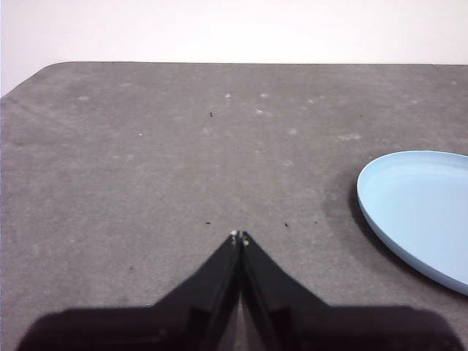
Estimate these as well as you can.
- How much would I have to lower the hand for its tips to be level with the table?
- The drop is 0.115 m.
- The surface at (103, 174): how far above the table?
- It's 0.000 m up.
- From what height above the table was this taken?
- It's 0.213 m up.
